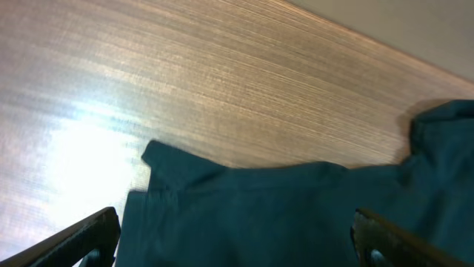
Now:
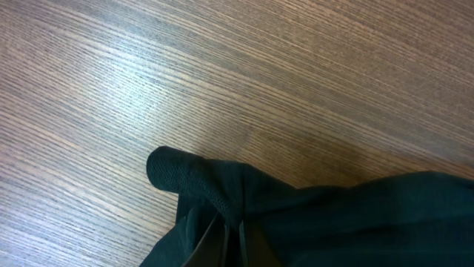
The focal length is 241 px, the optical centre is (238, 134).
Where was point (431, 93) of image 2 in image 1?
[295, 142]
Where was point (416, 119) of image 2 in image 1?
[289, 159]
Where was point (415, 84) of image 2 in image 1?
[285, 138]
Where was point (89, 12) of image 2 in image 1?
[64, 117]
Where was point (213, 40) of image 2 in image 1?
[151, 126]
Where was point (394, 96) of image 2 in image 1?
[273, 147]
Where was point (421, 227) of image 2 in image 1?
[306, 231]
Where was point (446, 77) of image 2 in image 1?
[302, 132]
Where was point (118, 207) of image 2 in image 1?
hidden
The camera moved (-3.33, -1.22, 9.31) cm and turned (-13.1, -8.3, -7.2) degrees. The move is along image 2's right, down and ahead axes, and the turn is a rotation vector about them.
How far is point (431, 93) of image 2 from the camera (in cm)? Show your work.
Match in image 1: (295, 142)
Lens distortion: small
Corrected for the turn = (295, 142) rotated by (13.1, 8.3, 7.2) degrees = (337, 95)
Disparity in x = 337 − 431 = -94 px
Pixels from centre = 337 − 238 = 99 px
Depth = (focal length × move right − pixels from centre × move ahead) / disparity = (241 × (-3.33) − 99 × 9.31) / (-94) = (-802.53 − 921.69) / (-94) = -1724.22 / (-94) = 18.3 cm
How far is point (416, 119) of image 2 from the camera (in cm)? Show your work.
Match in image 1: (289, 159)
Lens distortion: small
Corrected for the turn = (289, 159) rotated by (13.1, 8.3, 7.2) degrees = (327, 112)
Disparity in x = 327 − 416 = -89 px
Pixels from centre = 327 − 238 = 89 px
Depth = (focal length × move right − pixels from centre × move ahead) / disparity = (241 × (-3.33) − 89 × 9.31) / (-89) = (-802.53 − 828.59) / (-89) = -1631.12 / (-89) = 18.3 cm
